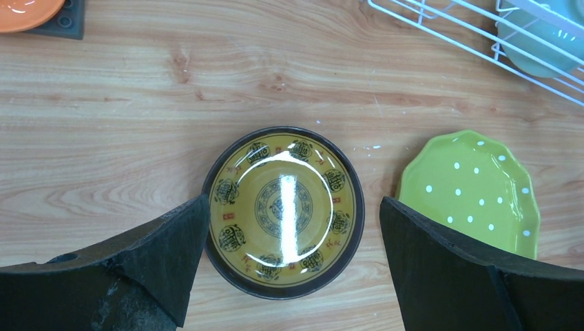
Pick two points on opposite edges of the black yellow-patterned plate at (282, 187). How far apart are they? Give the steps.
True span ≈ 15.0 cm
Opposite edges: (280, 126), (288, 298)
Span in the image = sqrt((288 - 280)^2 + (298 - 126)^2) = 172 px
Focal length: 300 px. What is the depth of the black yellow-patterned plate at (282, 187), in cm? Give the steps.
Depth = focal length * true span / span in the image = 300 * 15.0 / 172 = 26.2 cm
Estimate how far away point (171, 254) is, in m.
0.103
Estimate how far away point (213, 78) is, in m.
0.277
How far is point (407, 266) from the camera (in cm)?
11.4
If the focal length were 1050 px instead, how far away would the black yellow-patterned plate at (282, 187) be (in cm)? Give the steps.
Depth = focal length * true span / span in the image = 1050 * 15.0 / 172 = 91.6 cm
